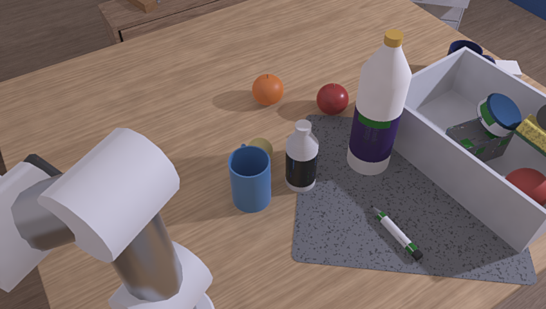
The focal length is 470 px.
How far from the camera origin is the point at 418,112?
3.572ft

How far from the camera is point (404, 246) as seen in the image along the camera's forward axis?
2.777 feet

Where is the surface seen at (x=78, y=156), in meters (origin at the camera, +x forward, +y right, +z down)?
(1.015, -0.421, 0.005)

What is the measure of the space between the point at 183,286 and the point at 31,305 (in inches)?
48.03

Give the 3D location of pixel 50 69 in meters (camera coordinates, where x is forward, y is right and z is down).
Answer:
(1.218, -0.577, -0.221)

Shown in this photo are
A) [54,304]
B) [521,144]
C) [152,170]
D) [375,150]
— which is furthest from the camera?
[521,144]

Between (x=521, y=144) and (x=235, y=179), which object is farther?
(x=521, y=144)

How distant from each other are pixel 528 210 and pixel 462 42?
0.516 metres

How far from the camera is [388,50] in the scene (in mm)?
775

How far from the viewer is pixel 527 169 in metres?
0.873

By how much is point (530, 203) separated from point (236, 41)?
0.834m

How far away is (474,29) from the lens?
2.625m

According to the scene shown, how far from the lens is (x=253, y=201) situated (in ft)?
2.902

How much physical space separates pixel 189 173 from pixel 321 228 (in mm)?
300

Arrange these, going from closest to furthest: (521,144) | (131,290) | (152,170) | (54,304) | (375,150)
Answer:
(152,170) → (131,290) → (54,304) → (375,150) → (521,144)

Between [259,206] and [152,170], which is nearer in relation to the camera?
[152,170]

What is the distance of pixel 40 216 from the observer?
478 mm

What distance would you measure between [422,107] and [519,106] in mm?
202

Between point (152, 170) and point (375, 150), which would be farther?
point (375, 150)

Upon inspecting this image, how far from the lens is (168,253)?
22.60 inches

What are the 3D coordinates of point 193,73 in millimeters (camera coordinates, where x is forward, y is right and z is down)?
(1202, -204, -209)

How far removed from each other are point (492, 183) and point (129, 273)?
0.625 meters

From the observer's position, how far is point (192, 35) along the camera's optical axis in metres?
1.314
